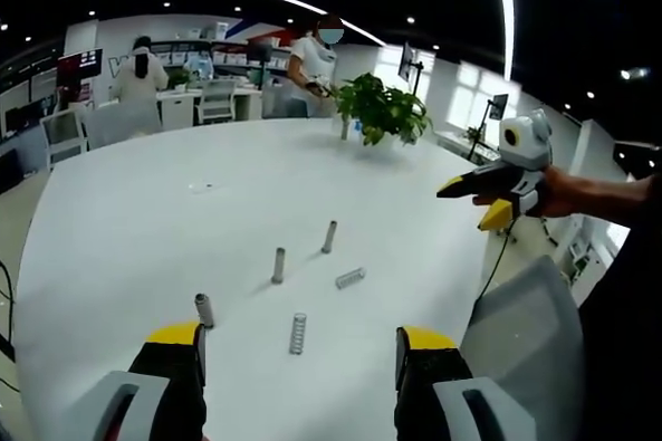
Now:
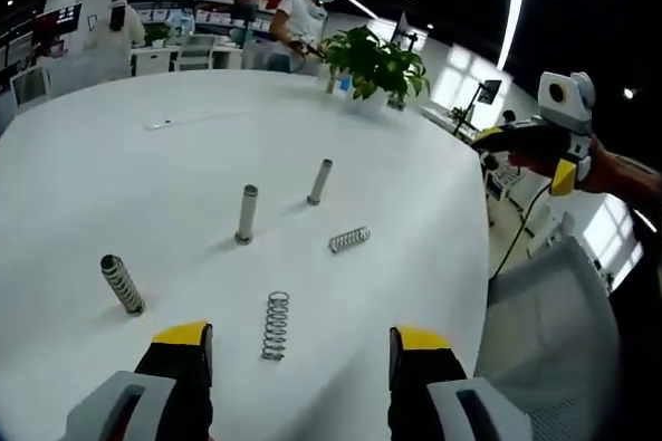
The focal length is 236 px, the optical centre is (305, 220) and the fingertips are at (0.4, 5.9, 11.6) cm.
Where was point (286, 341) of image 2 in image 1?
[304, 343]
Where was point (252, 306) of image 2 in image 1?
[283, 324]
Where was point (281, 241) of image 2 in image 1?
[303, 282]
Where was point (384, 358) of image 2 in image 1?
[389, 362]
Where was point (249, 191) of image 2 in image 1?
[281, 252]
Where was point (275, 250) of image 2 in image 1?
[299, 288]
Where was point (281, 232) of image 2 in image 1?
[303, 275]
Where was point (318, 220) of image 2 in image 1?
[329, 265]
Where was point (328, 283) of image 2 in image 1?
[337, 310]
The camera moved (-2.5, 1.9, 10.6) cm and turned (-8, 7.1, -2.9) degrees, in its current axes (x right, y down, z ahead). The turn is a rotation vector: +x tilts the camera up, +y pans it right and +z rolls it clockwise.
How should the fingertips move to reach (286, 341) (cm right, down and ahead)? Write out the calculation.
Same point in image 1: (304, 343)
Lens distortion: too large to triangulate
Depth by eye ~ 15.5 cm
Right of the camera ~ -1.4 cm
Down from the camera ~ 8.7 cm
Offset = (right, down, depth) - fingertips = (-1.4, 8.7, 15.5) - (0.4, 5.9, 11.6) = (-1.8, 2.8, 3.9) cm
Between the fingers? no
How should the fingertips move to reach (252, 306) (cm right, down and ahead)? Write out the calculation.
Same point in image 1: (283, 324)
Lens distortion: too large to triangulate
Depth by eye ~ 16.9 cm
Right of the camera ~ -4.1 cm
Down from the camera ~ 6.5 cm
Offset = (right, down, depth) - fingertips = (-4.1, 6.5, 16.9) - (0.4, 5.9, 11.6) = (-4.5, 0.6, 5.3) cm
Between the fingers? no
